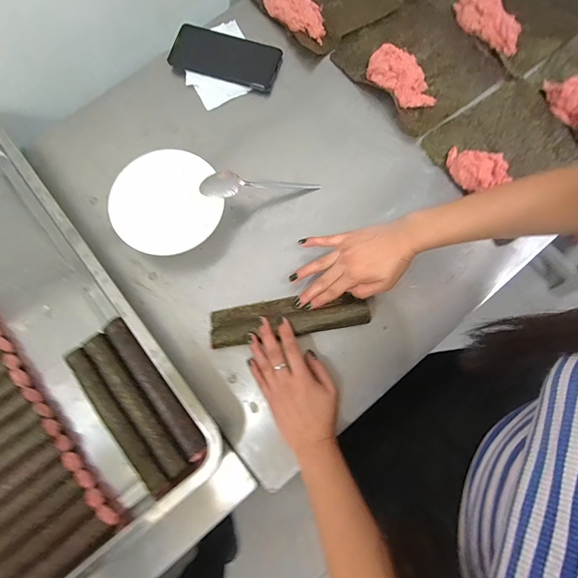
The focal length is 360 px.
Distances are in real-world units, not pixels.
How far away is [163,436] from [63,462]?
0.398ft

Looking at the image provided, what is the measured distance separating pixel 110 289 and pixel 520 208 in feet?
1.529

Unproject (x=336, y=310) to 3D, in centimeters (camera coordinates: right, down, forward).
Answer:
(6.0, 2.6, 45.2)

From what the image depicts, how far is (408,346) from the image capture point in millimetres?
472

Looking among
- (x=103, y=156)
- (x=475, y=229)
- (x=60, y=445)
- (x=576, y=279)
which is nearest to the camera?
(x=475, y=229)

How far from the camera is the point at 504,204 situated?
0.369 m

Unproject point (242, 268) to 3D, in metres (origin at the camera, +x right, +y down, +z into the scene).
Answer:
(-0.064, -0.028, 0.497)

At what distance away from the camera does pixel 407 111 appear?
1.773 ft

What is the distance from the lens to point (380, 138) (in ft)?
1.760

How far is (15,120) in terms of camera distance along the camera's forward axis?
52.9 cm

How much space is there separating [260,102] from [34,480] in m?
0.583

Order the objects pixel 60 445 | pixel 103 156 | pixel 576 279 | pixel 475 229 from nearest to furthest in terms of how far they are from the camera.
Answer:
pixel 475 229, pixel 60 445, pixel 103 156, pixel 576 279

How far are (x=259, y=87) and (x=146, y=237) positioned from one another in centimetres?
29.3

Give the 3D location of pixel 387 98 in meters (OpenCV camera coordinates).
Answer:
(0.146, -0.283, 0.536)

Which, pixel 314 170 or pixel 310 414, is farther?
pixel 314 170

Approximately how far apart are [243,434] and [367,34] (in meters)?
0.614

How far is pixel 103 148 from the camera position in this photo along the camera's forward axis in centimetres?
52.2

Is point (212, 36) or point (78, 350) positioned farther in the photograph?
point (212, 36)

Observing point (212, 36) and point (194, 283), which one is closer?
point (194, 283)

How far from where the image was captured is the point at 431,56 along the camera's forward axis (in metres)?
0.558

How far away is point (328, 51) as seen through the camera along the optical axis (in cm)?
56.6

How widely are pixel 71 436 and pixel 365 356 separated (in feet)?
1.257

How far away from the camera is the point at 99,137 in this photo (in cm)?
52.1
